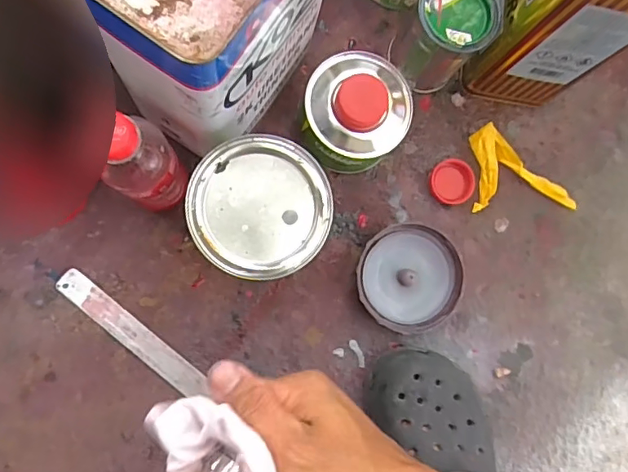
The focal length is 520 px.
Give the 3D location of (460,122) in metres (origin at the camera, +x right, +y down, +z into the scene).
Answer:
(0.161, -0.125, 0.574)

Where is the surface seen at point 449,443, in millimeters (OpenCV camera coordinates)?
(124, 189, 476)

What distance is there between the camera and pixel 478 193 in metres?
0.56

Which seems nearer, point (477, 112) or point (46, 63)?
point (46, 63)

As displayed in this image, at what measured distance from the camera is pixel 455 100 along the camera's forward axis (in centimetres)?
57.7

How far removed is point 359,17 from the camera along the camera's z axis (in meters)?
0.57

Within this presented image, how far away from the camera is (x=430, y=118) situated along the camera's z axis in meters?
0.57

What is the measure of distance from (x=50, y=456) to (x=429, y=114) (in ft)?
1.66

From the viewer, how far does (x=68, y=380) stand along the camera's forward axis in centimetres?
48.8

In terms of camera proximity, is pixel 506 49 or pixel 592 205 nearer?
pixel 506 49

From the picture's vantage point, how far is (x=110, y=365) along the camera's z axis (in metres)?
0.49

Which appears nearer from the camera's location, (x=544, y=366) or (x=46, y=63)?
(x=46, y=63)

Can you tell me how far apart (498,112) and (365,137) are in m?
0.17

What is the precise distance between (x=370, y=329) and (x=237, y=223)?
7.96 inches

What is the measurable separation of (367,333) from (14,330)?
0.34 m

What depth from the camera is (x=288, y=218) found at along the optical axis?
1.341ft

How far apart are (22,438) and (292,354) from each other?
0.26 metres

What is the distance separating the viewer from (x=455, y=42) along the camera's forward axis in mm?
475

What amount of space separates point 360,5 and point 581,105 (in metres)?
0.28

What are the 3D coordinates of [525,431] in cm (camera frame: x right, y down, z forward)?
(21.8, 20.1, 53.7)

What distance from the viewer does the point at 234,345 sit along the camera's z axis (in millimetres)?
512
